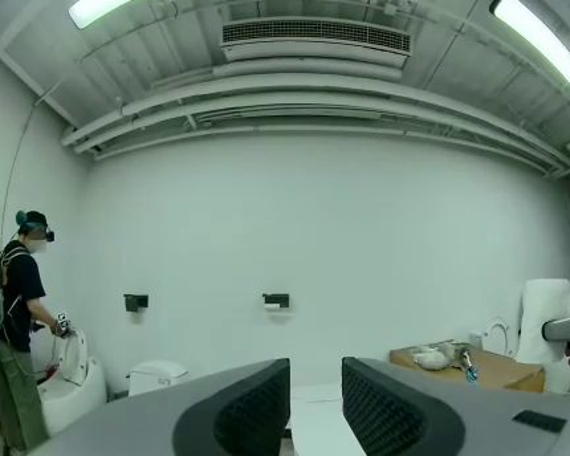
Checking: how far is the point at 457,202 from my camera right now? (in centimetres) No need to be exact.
151 centimetres
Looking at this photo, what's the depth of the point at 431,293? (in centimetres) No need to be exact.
130 centimetres
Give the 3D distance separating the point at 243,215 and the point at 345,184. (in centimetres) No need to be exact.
88 centimetres
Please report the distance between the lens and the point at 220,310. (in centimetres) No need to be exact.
144 centimetres
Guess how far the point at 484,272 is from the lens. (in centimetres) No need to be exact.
128 centimetres
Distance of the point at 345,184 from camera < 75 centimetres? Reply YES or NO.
NO
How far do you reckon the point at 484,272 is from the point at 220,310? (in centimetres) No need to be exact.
238 centimetres
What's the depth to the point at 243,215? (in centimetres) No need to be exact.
165 centimetres
